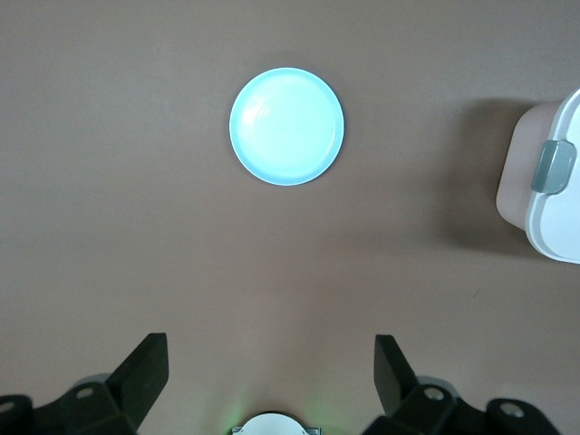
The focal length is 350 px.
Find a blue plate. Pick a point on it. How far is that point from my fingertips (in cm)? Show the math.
Where the fingertips would meet: at (270, 354), depth ≈ 16.4 cm
Blue plate: at (286, 121), depth ≈ 57.4 cm
Forward = object depth - fingertip depth = 57.4 - 16.4 = 41.0 cm
Right of the fingertips ≈ 0.1 cm
Down from the fingertips ≈ -22.5 cm
Distance = √(forward² + right² + down²) = √(41.0² + 0.1² + (-22.5)²) = 46.8 cm
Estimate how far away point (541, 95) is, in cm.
55.7
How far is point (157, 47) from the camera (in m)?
0.56
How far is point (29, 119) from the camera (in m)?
0.59
